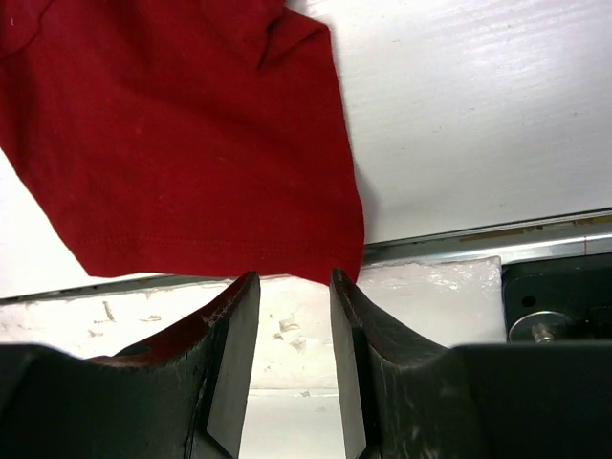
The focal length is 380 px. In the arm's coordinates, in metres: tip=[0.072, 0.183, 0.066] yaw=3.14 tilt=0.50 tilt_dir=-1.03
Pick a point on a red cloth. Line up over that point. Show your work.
Red cloth: pixel (173, 131)
Spot straight below the gripper: (321, 233)
Gap right in the picture ≈ -0.072 m
Gap up in the picture ≈ 0.048 m
Picture right, in the arm's axes = (cos(yaw), sin(yaw)) = (cos(3.14), sin(3.14)) = (-1.000, 0.002)
Picture up, in the arm's axes = (-sin(yaw), cos(yaw)) = (-0.002, -1.000)
Move = gap right × picture right + gap up × picture up = -0.072 × (-1.000, 0.002) + 0.048 × (-0.002, -1.000) = (0.072, -0.048) m
New position = tip + move = (0.072, 0.183) + (0.072, -0.048) = (0.144, 0.135) m
Distance to move = √(0.072² + (-0.048)²) = 0.087 m
Already lined up (within 0.02 m)? 0.087 ≥ 0.02, so no
